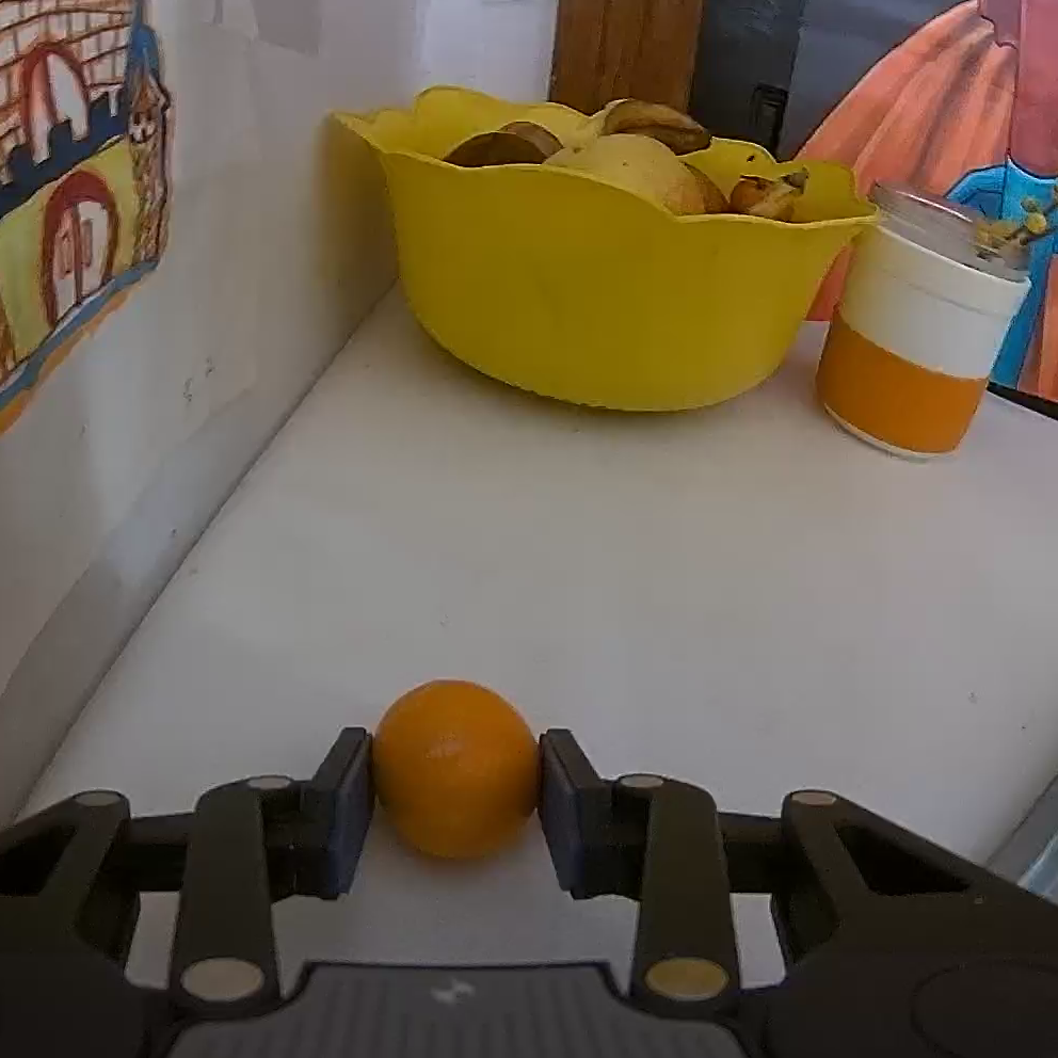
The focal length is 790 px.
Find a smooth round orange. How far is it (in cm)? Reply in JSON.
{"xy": [455, 767], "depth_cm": 13.2}
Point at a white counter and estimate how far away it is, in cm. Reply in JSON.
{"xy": [662, 586], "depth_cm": 22.3}
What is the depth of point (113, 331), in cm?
15.0
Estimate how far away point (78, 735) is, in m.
0.16
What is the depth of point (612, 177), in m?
0.22
